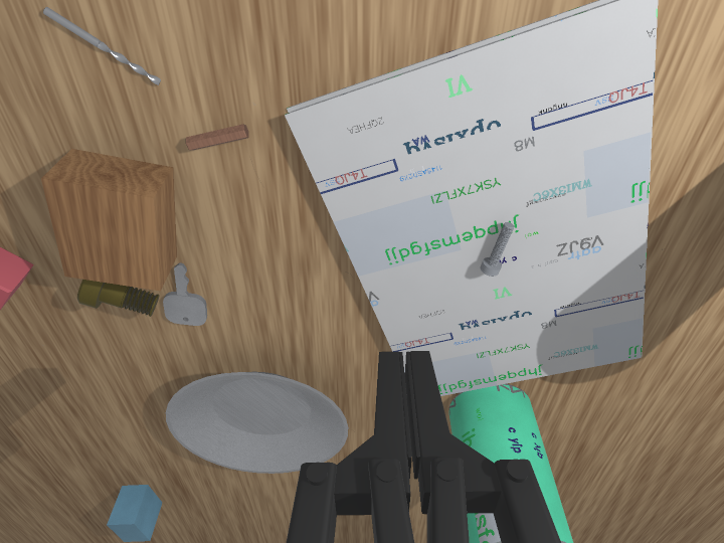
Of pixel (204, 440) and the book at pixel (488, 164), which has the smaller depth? The book at pixel (488, 164)
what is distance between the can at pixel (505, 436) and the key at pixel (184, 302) 24.1 centimeters
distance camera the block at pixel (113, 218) 24.7 centimeters
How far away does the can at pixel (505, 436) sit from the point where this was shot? 34.3 centimeters
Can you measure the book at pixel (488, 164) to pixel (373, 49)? 8.1 centimeters
